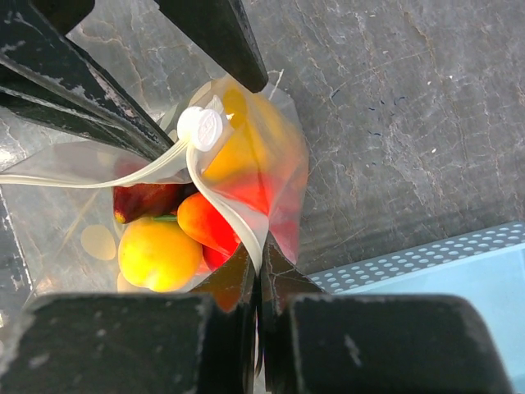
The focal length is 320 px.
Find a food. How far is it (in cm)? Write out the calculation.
Location: (159, 258)
Edge pixels: (119, 249), (200, 262)
Size in the image = √((200 − 119)² + (262 − 249)²) = 82 px
True size ≈ 5.5 cm
Distance from the camera = focal length × true size / size in the image = 320 × 5.5 / 82 = 21.5 cm
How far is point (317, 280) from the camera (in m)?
0.335
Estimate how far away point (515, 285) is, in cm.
36.4
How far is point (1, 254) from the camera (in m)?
0.359
